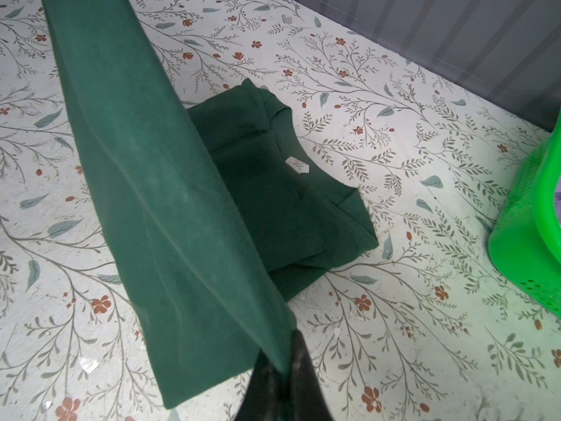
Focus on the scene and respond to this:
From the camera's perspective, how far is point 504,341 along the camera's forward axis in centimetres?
24.7

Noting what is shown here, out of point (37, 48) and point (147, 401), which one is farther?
point (37, 48)

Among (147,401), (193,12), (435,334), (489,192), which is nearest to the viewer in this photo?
(147,401)

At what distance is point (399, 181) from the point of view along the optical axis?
310 millimetres

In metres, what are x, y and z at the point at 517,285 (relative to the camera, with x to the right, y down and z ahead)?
(0.261, 0.077, 0.261)

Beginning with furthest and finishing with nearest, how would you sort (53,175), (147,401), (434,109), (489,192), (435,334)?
(434,109) → (489,192) → (53,175) → (435,334) → (147,401)

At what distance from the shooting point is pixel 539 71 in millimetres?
355

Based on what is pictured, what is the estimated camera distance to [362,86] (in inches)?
14.66

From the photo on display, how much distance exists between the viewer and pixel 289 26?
41.1 centimetres

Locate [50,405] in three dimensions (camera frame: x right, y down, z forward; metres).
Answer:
(-0.181, 0.144, 0.196)

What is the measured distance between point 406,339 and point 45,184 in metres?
0.406

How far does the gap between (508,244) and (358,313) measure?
17.1 centimetres

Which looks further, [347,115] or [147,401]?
[347,115]

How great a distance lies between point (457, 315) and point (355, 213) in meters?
0.145

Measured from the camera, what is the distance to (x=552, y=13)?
0.309 meters

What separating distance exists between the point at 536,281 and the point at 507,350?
0.236 feet

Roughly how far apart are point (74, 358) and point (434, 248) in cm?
36.9

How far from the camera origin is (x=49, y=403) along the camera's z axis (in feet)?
0.645

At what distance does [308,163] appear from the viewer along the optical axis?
30.4 centimetres

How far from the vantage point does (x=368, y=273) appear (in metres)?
0.260

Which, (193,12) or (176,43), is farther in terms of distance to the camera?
(193,12)

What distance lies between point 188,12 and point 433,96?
42.2 cm

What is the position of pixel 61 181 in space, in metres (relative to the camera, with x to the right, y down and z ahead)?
(-0.238, -0.029, 0.267)
